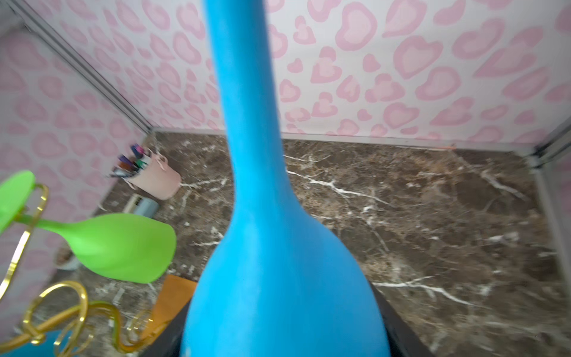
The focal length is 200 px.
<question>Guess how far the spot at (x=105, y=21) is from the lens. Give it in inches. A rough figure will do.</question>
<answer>Around 19 inches</answer>
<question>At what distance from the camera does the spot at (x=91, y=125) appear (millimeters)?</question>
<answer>Around 664 millimeters</answer>
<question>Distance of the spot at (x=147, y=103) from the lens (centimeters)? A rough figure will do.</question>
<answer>Around 70 centimeters</answer>
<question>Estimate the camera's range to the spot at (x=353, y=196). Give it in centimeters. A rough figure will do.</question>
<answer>Around 46 centimeters</answer>
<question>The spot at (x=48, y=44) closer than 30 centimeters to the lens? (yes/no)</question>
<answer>No</answer>
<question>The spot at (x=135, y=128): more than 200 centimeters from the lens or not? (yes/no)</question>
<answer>No</answer>
